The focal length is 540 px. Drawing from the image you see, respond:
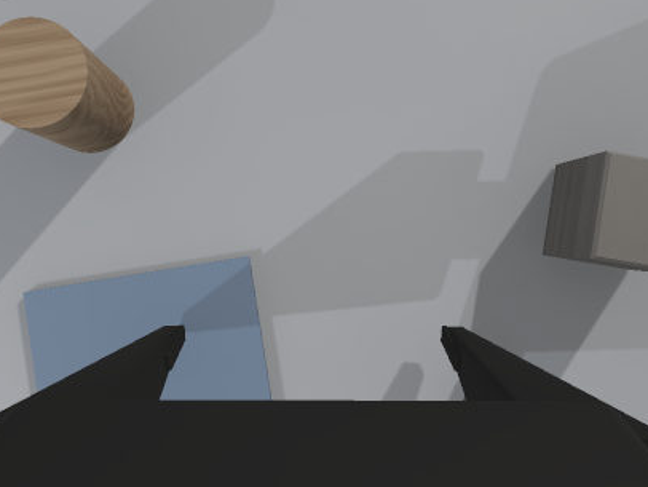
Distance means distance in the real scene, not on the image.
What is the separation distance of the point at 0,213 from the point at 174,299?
5.6 cm

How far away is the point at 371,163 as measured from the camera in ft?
0.521

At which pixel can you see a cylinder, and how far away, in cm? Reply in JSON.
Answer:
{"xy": [51, 87], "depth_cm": 11.8}

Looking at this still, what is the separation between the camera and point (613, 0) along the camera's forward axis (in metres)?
0.162

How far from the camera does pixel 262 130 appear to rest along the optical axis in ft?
0.514

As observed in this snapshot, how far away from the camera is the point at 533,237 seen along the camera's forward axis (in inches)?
6.38

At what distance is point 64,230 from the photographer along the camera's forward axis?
0.154m

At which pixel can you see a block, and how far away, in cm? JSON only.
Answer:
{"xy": [628, 213], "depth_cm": 13.5}

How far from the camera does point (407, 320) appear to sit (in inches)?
6.30

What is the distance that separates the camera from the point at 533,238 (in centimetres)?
16.2

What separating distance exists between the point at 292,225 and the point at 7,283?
8.4cm

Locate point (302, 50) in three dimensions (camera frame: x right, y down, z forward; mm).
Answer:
(-6, -57, 157)

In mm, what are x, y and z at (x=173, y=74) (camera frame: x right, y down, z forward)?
(-44, -50, 155)

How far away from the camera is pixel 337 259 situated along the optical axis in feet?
0.520
